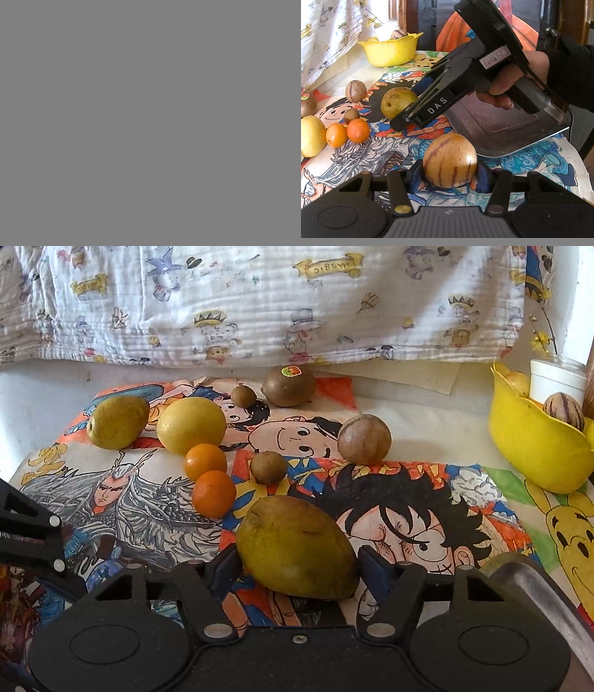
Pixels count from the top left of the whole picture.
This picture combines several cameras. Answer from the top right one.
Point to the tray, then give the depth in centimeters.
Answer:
(502,130), 22.1 centimeters

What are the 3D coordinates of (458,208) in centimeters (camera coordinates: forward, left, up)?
(5.9, -0.4, -3.7)

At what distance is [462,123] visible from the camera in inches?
9.18

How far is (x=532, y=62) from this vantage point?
16.3 centimetres

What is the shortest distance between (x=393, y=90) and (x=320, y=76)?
0.899 ft

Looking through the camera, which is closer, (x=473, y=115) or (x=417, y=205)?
(x=417, y=205)

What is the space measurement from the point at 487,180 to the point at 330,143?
0.193 meters

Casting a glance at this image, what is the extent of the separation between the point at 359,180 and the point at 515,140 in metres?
0.185

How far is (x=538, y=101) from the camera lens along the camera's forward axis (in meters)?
0.186

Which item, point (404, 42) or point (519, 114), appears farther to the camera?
point (404, 42)

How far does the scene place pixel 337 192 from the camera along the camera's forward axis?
60 mm

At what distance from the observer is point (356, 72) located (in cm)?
44.4

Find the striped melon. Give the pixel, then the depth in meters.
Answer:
(450, 160), 0.120 meters

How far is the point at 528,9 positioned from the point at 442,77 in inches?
34.50

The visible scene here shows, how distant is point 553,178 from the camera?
0.144 metres

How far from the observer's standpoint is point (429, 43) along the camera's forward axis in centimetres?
79.5

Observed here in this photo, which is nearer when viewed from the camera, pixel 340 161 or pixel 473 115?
pixel 340 161

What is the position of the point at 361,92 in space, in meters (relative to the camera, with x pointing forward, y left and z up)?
(0.284, 0.172, 0.053)

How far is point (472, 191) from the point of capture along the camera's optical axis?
144 mm
